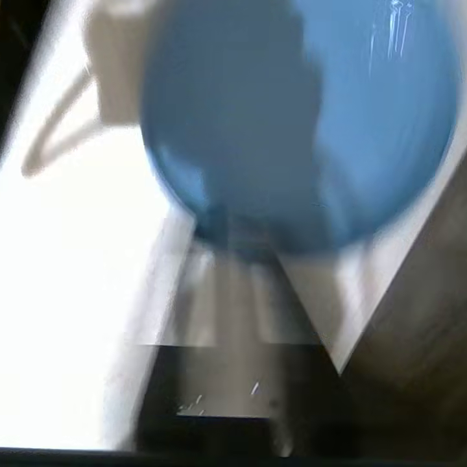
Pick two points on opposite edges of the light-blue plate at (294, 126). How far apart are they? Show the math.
Physical size ~ 20.1 cm
Endpoints: (141, 126), (454, 126)
Size in the image = 454 - 141 = 313 px
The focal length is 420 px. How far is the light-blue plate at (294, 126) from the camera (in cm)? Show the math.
Distance from the camera = focal length * physical size / size in the image = 420 * 20.1 / 313 = 27.0 cm
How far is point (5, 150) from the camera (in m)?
0.242
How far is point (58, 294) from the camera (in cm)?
27.2
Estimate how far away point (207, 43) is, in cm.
24.1
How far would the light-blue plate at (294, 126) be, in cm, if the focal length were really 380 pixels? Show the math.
Distance from the camera = focal length * physical size / size in the image = 380 * 20.1 / 313 = 24.4 cm
